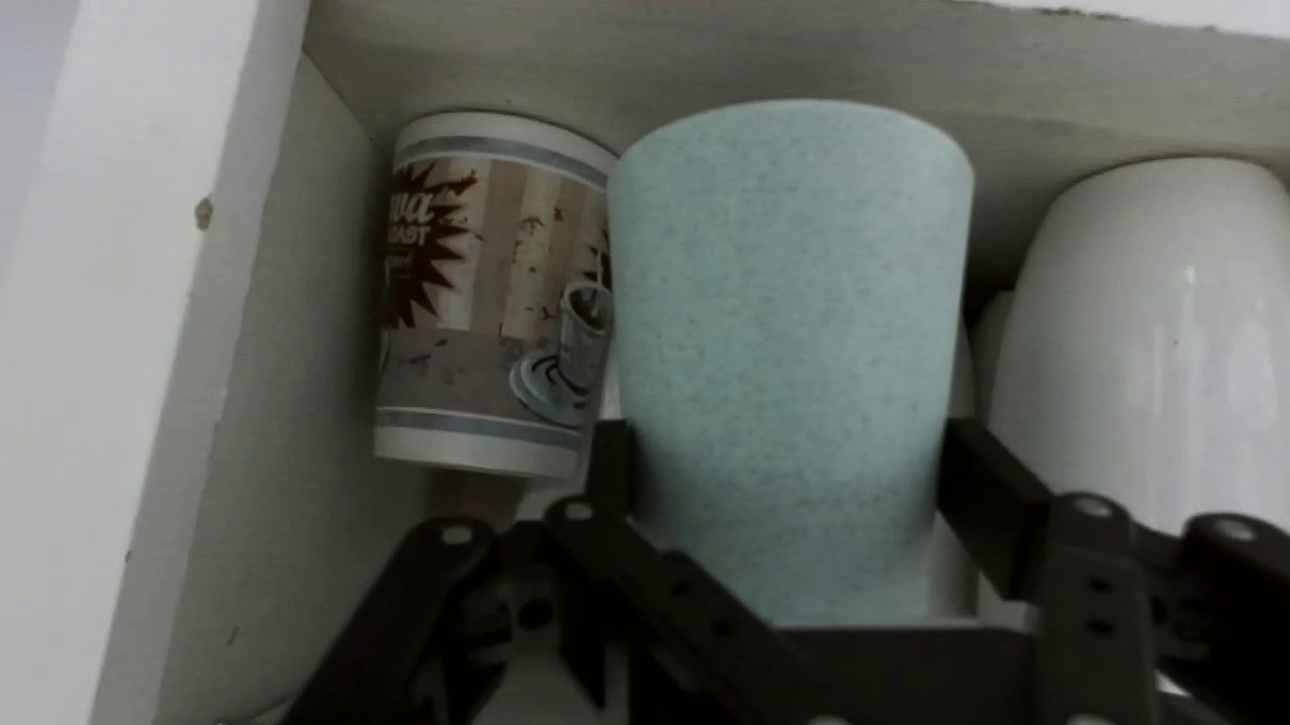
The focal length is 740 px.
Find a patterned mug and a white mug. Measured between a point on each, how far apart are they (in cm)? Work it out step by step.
Patterned mug: pixel (484, 291), depth: about 23.1 cm
White mug: pixel (1159, 341), depth: about 20.7 cm
Offset in the image plane: about 19.5 cm
Depth offset = 23.1 - 20.7 = 2.4 cm
Straight-line distance = sqrt(offset in the image plane^2 + depth offset^2) = sqrt(19.5^2 + 2.4^2) = 19.6 cm
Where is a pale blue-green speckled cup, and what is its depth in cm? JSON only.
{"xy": [790, 301], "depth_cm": 14.0}
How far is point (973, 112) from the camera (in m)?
0.21
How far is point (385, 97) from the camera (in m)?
0.24
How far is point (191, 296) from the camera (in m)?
0.15
